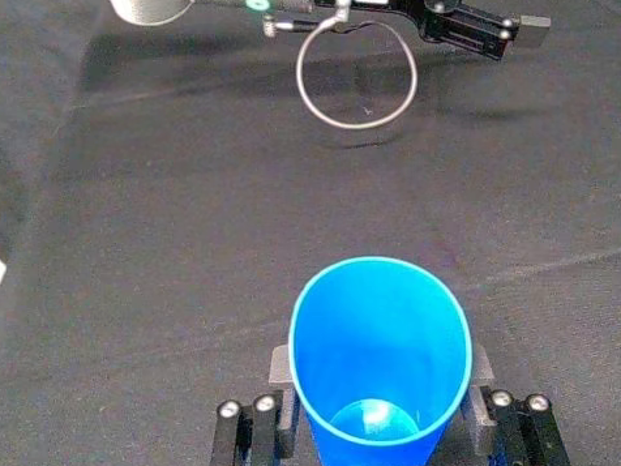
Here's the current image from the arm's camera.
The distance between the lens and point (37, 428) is 238 millimetres.
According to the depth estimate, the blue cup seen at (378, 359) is 204 millimetres from the camera.
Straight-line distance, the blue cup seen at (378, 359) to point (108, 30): 501 millimetres.
